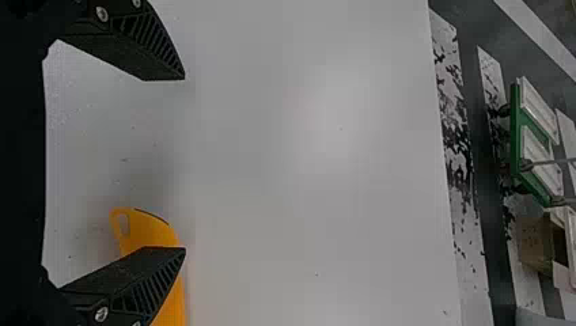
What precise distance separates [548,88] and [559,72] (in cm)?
73.0

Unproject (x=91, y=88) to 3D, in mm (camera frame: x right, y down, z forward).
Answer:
(-136, -49, 198)

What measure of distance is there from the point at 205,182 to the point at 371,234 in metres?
0.181

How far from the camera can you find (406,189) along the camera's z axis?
35.9 centimetres

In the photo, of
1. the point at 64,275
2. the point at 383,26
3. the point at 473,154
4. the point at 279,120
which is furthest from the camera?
the point at 473,154

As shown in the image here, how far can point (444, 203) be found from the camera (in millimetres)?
395

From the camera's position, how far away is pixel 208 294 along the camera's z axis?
0.209 meters

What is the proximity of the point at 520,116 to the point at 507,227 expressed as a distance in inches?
32.81

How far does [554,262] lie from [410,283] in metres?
2.379

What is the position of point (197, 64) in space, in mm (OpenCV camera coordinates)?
(-79, -81, 246)

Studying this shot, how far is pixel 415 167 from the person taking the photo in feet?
1.240

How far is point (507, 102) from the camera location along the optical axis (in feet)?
8.625

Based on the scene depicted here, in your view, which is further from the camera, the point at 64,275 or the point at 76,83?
the point at 76,83

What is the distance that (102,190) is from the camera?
188mm

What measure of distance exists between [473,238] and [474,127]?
2.775 ft

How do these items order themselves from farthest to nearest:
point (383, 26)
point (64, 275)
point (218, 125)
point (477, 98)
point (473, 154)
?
1. point (477, 98)
2. point (473, 154)
3. point (383, 26)
4. point (218, 125)
5. point (64, 275)

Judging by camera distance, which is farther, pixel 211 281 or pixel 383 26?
pixel 383 26

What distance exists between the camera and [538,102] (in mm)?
2460

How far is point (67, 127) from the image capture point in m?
0.186

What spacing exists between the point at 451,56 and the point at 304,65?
2367mm

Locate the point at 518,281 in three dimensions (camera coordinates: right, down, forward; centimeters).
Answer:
(153.8, 82.0, 199.2)

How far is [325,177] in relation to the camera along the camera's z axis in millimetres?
294

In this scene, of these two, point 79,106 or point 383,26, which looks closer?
point 79,106
